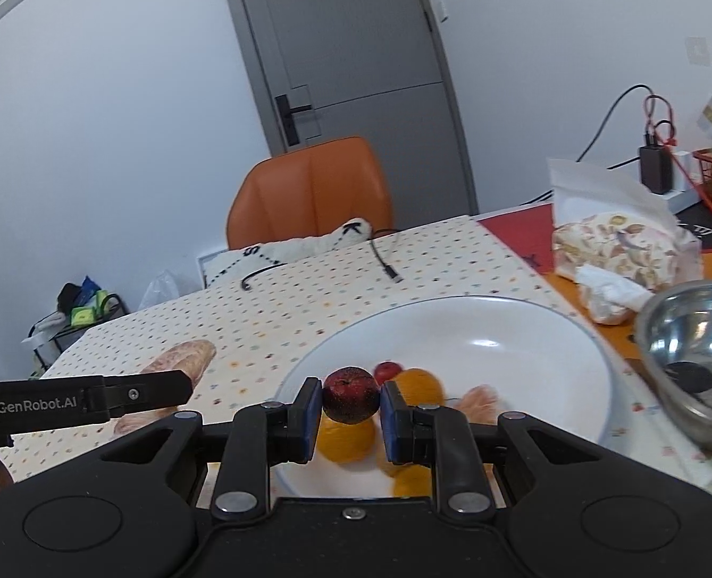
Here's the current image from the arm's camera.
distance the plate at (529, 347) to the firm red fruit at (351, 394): 17.0 centimeters
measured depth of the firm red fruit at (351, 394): 12.9 centimeters
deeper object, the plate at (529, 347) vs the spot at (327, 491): The plate at (529, 347)
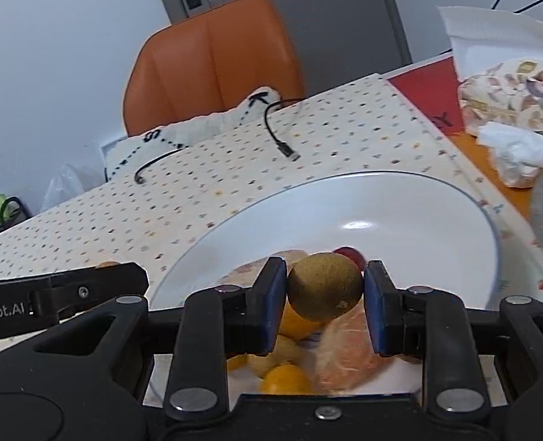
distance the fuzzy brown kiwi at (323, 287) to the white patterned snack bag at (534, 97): 25.6 centimeters
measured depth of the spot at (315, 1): 164.4 centimeters
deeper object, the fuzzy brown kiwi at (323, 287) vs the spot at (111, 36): The spot at (111, 36)
